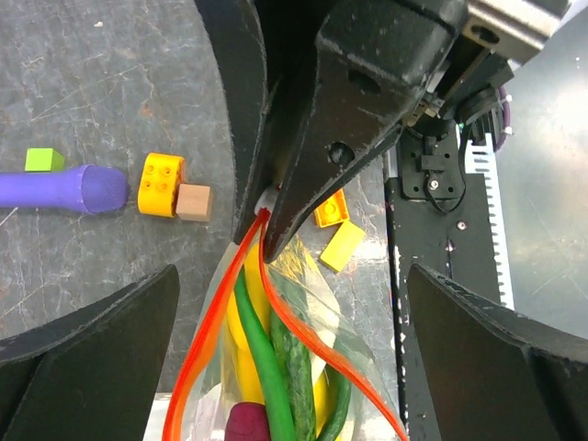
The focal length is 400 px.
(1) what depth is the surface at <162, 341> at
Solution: 5.1 in.
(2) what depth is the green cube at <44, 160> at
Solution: 15.5 in.
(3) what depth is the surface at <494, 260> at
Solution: 16.9 in.
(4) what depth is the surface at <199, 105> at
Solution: 17.6 in.
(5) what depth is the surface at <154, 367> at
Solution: 4.8 in.
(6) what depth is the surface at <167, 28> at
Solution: 18.4 in.
